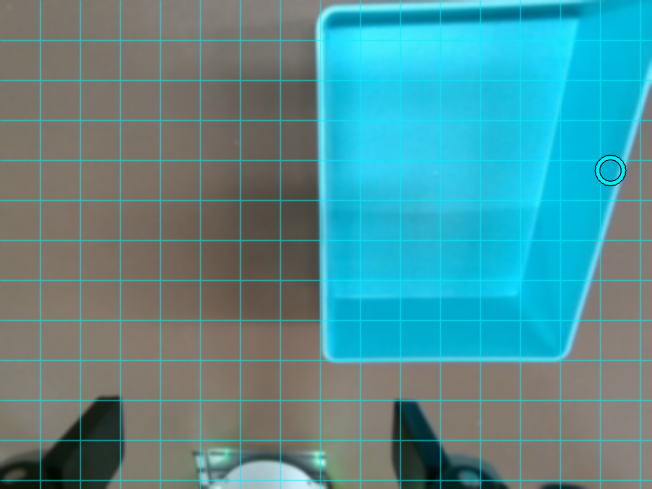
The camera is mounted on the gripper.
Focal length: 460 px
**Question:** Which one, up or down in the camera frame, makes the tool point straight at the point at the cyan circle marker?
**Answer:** up

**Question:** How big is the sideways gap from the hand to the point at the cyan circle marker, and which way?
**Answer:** right 10.6 in

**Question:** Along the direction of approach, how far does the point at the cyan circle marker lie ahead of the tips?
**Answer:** roughly 8.4 in

